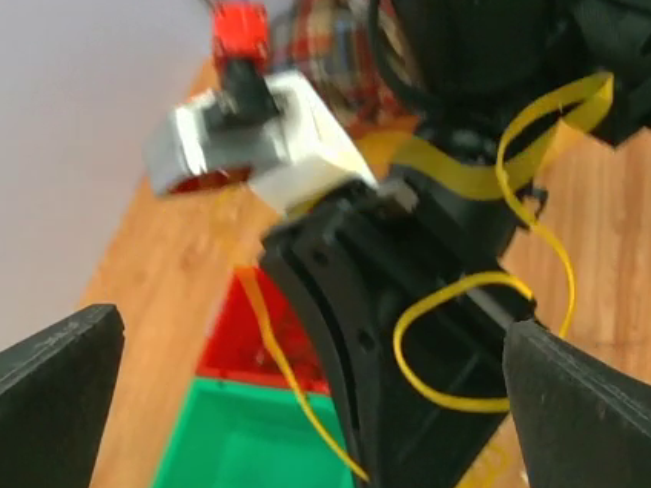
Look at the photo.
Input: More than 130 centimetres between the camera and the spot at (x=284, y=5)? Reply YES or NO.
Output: NO.
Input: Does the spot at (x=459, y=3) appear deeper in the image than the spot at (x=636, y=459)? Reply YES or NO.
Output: YES.
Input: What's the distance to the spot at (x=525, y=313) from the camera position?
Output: About 23.9 centimetres.
